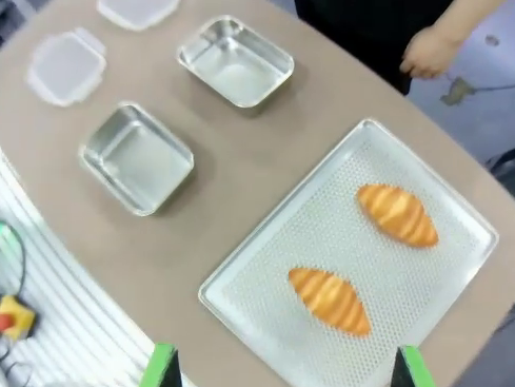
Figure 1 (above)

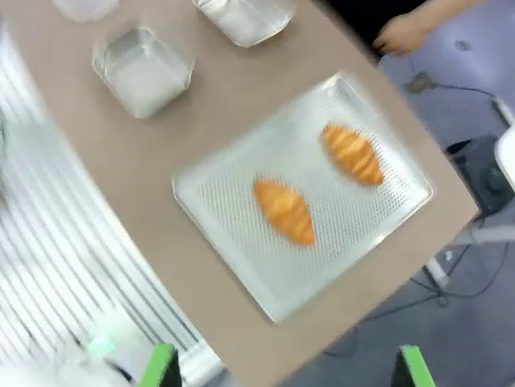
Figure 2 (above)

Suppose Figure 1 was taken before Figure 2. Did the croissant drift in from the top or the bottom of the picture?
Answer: The bottom
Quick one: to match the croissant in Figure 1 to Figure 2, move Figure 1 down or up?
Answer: Up
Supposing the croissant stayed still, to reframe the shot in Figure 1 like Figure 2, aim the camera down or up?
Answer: Down
